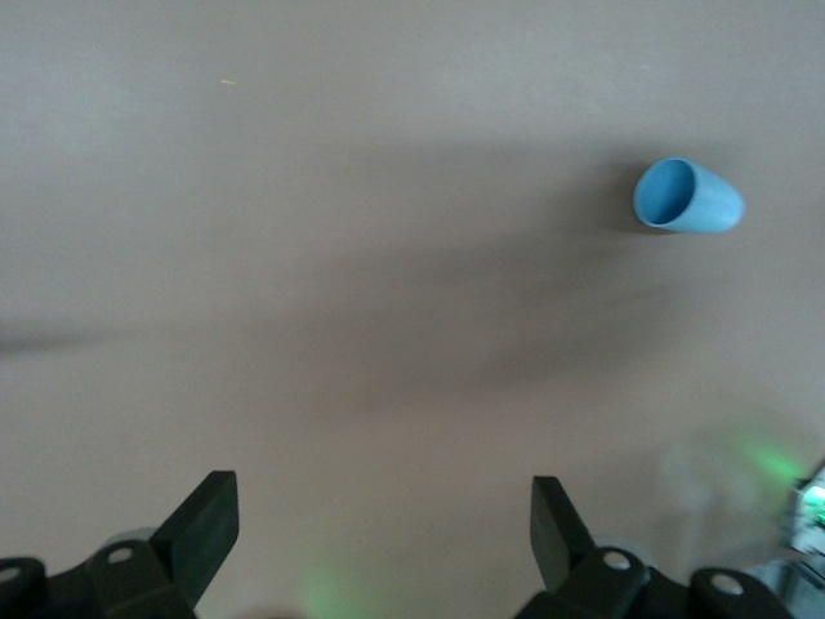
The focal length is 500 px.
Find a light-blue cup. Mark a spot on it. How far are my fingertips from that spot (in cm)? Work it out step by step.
Where the fingertips would meet: at (385, 504), depth ≈ 16.4 cm
Light-blue cup: at (694, 205), depth ≈ 52.3 cm
Forward = object depth − fingertip depth = 52.3 − 16.4 = 35.9 cm
Right of the fingertips ≈ 30.3 cm
Down from the fingertips ≈ -17.8 cm
Total distance = √(forward² + right² + down²) = √(35.9² + 30.3² + (-17.8)²) = 50.2 cm
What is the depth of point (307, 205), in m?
0.482
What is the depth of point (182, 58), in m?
0.413
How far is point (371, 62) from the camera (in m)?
0.457
